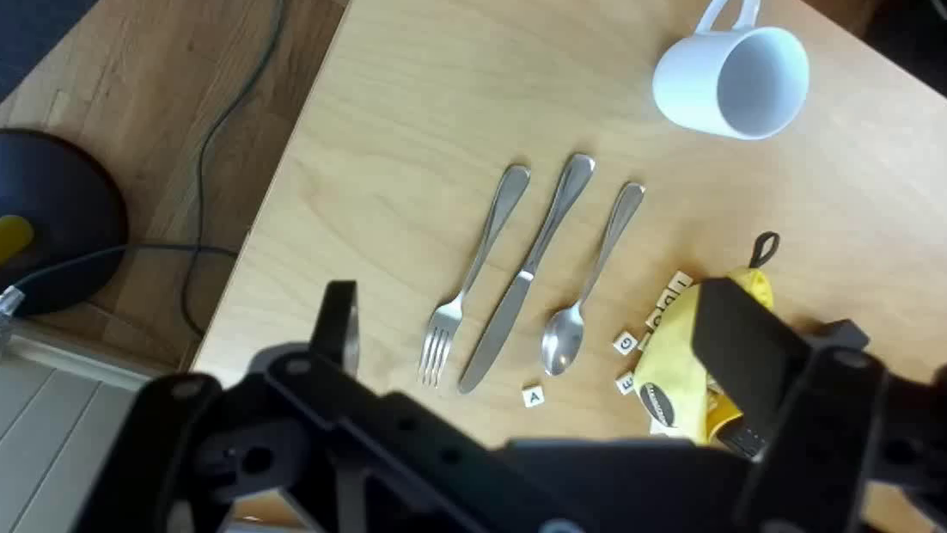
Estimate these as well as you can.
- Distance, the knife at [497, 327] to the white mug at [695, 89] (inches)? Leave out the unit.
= 10
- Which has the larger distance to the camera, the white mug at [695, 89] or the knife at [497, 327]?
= knife
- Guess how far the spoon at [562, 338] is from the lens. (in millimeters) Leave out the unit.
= 591
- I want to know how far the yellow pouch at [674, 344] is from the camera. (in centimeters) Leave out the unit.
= 60
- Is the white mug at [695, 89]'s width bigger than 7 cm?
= Yes
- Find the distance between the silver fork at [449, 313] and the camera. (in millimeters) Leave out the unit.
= 574
